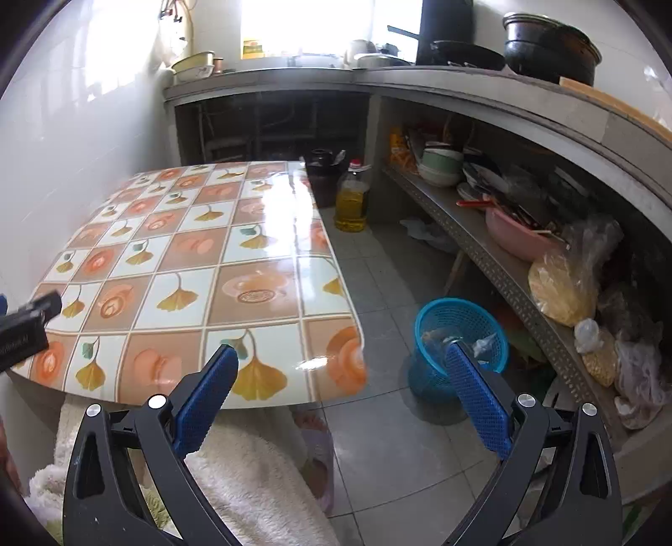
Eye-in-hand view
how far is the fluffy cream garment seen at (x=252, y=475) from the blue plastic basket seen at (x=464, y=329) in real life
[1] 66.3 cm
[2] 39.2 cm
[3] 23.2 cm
[1]
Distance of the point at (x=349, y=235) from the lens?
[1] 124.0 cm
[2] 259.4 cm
[1]
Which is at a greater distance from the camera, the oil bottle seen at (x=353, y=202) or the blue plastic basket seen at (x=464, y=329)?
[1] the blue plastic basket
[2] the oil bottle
[2]
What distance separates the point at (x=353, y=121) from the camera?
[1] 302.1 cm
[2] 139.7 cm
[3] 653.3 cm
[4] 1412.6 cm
[2]
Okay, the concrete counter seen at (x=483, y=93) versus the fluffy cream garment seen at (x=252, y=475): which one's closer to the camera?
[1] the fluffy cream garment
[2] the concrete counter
[1]
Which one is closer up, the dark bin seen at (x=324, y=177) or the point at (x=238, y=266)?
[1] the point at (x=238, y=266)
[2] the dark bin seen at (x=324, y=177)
[1]
